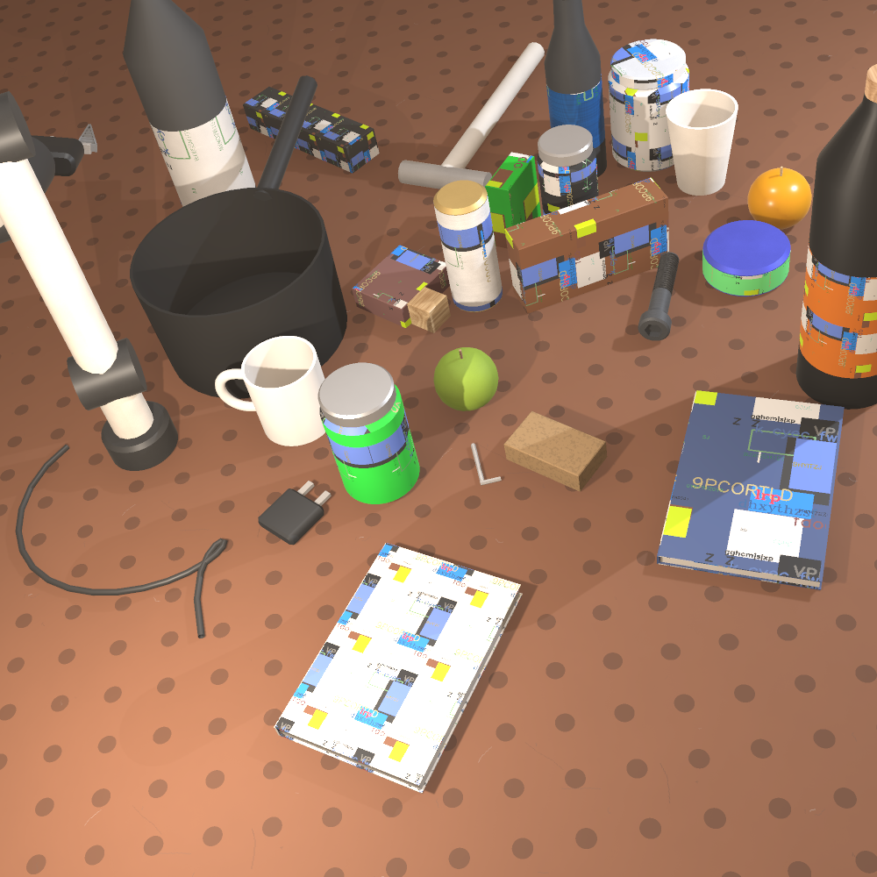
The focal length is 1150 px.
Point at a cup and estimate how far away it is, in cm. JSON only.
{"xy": [702, 145], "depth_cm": 121.0}
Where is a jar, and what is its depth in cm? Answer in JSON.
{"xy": [368, 432], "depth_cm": 97.2}
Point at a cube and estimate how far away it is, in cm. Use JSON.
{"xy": [429, 310], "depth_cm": 117.0}
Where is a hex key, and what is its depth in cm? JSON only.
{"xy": [480, 470], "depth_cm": 105.1}
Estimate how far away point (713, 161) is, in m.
1.230
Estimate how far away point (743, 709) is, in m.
0.860
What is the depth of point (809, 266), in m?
0.965
